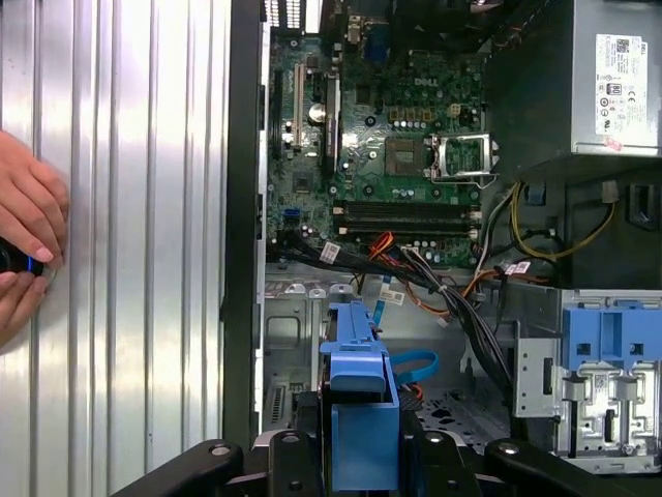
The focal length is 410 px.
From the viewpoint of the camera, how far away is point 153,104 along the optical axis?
444 mm

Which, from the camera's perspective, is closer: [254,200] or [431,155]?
[254,200]

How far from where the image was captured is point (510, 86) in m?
0.41

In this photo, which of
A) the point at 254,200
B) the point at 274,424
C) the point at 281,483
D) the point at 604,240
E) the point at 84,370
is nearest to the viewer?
the point at 281,483

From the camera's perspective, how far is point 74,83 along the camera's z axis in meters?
0.44

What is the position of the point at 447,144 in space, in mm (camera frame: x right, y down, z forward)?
(130, -119, 448)

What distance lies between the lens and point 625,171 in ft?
1.20

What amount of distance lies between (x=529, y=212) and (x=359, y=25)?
0.906 feet

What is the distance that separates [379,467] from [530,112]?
1.171 ft

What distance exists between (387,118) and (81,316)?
39.4cm

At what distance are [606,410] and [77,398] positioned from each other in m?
0.51

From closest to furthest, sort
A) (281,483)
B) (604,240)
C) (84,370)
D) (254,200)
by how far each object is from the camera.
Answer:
1. (281,483)
2. (254,200)
3. (604,240)
4. (84,370)

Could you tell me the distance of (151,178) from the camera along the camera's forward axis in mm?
444

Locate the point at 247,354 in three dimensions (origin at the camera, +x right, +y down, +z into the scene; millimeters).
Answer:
(-55, 69, 280)

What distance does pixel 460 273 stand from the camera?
457mm

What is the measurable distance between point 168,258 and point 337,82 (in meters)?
0.25

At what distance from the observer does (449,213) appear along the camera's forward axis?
0.44 m

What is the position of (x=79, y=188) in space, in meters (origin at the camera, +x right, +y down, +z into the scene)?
(-0.268, -0.069, 0.438)

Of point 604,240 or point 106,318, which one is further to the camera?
point 106,318

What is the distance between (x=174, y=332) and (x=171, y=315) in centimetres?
1.9

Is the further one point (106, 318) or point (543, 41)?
point (106, 318)

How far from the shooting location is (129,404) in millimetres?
443

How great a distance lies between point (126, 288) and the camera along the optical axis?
0.44 m
